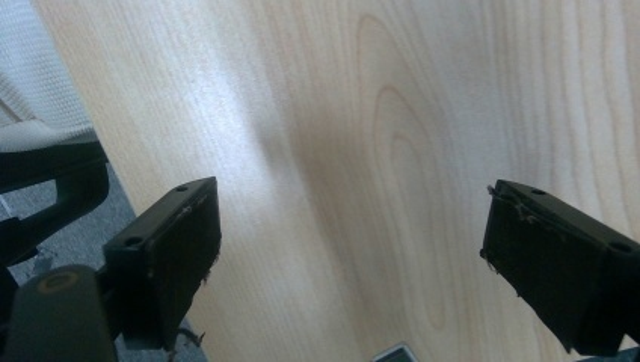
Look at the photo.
Point [376, 308] — depth?
1: 10.6 centimetres
2: 16.7 centimetres
3: 26.3 centimetres

2

Which sits further from the lens, point [245, 59] or point [97, 171]?
1: point [245, 59]
2: point [97, 171]

2

Estimate the distance that separates point [370, 326] and point [295, 109].
1: 11.6 centimetres
2: 5.9 centimetres
3: 23.0 centimetres
4: 45.5 centimetres

1

Say which is more distant from the camera: point [295, 27] or point [370, 326].
1: point [370, 326]
2: point [295, 27]

1

Next, the distance between point [295, 27] and point [376, 308].
1: 7.3 centimetres
2: 3.9 centimetres
3: 26.0 centimetres
4: 13.8 centimetres

4

